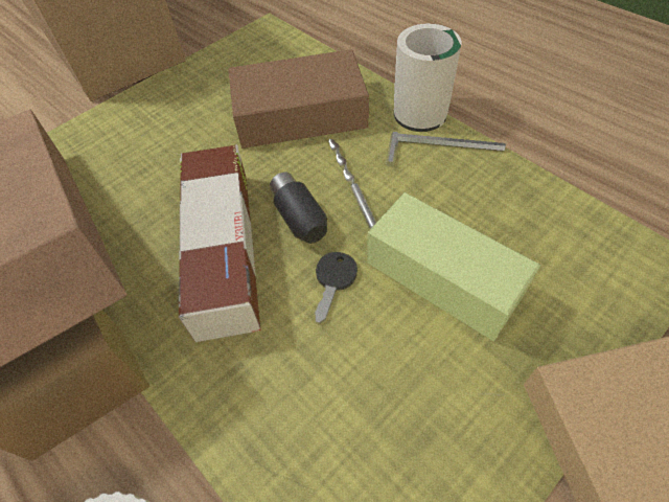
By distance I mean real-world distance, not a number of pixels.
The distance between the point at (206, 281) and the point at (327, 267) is 6.4 cm.
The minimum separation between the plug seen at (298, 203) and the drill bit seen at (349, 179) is 2.2 cm.
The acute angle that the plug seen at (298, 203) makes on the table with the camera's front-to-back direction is 25 degrees.
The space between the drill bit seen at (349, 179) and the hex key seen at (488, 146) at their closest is 2.2 cm.
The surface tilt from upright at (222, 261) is 90 degrees.
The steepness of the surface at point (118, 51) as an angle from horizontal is 90 degrees.
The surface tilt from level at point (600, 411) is 0 degrees.
